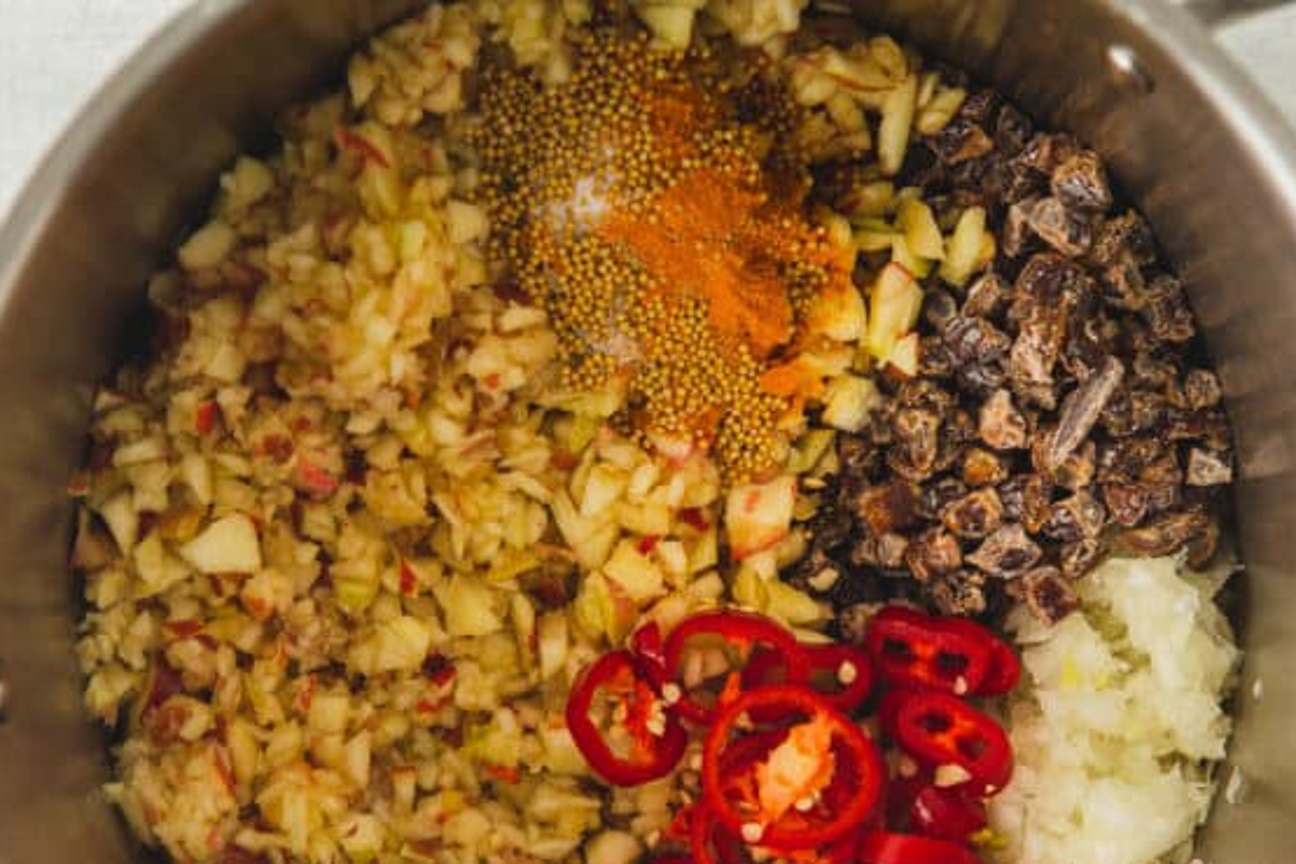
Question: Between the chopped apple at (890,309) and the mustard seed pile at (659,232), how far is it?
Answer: ~4.6 centimetres

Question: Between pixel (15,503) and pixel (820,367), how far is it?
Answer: ~14.7 centimetres

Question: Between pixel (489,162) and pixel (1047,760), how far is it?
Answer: ~15.2 centimetres

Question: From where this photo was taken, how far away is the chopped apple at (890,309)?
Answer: Its depth is about 40.3 centimetres.

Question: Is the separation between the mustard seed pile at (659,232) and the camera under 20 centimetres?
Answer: No

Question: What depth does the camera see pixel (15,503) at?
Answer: The depth is 37.0 centimetres.

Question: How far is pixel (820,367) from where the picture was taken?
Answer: Pixel (820,367) sits about 40.5 centimetres away.

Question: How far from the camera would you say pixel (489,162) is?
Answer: Roughly 39.4 centimetres.

